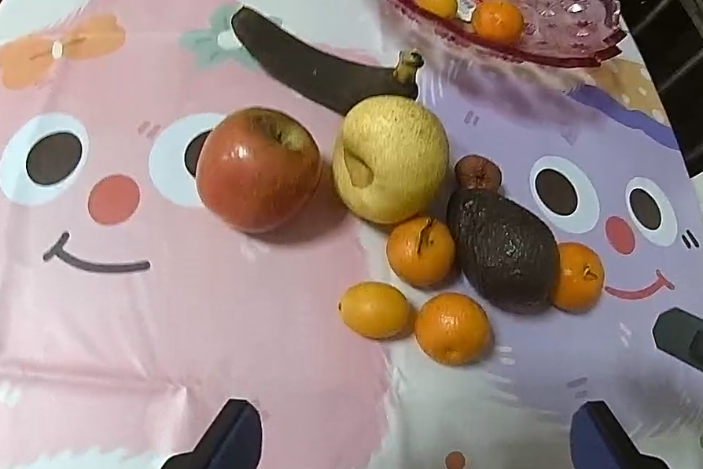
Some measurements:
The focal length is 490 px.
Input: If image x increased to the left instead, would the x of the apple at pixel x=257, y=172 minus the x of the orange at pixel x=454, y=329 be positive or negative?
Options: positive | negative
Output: positive
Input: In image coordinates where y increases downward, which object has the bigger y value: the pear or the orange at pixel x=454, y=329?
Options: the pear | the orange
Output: the orange
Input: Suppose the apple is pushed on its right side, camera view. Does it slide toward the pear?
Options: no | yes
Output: no
